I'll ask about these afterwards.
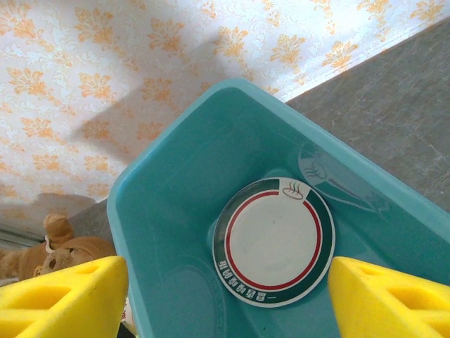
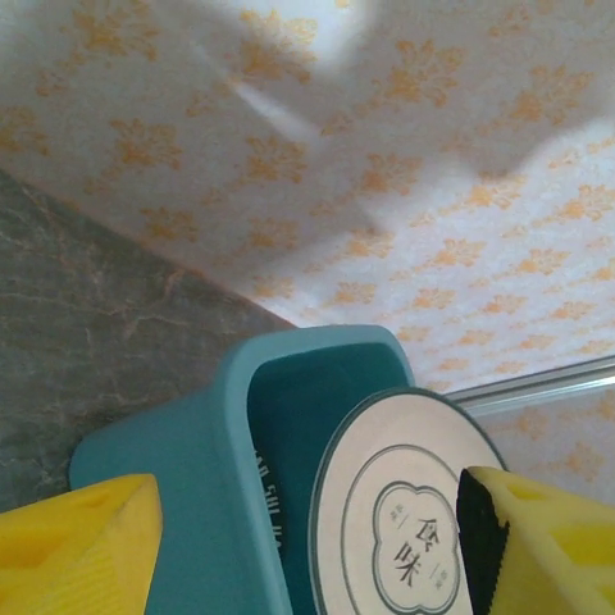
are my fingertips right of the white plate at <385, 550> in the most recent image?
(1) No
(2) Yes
1
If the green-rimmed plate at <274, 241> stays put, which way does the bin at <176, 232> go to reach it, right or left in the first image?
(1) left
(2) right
2
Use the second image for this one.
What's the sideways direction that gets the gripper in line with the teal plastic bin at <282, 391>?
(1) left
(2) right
1
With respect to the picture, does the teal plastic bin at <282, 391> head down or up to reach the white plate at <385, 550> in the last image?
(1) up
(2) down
2
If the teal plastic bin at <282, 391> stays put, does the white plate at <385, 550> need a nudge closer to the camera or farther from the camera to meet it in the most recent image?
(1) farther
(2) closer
1
